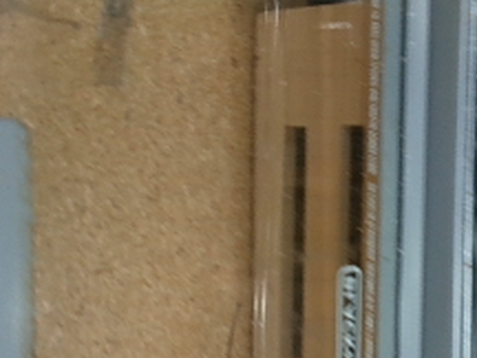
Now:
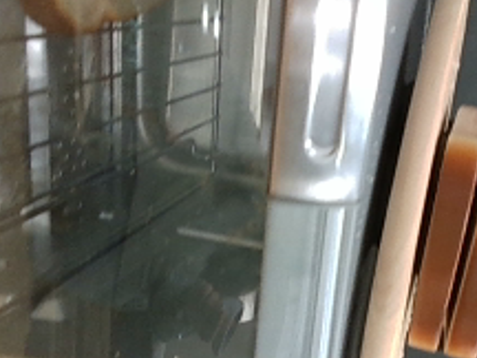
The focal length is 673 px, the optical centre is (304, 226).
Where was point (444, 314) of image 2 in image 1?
out of view
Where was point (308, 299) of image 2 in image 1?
out of view
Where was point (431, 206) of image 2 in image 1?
out of view
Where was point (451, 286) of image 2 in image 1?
out of view
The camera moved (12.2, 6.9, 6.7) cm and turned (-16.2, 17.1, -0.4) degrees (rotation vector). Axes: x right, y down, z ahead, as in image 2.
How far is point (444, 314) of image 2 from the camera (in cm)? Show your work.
Same point in image 1: out of view, so can't triangulate
Depth by eye ~ 25.2 cm
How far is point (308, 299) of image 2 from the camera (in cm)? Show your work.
Same point in image 1: out of view, so can't triangulate
Depth by eye ~ 20.7 cm
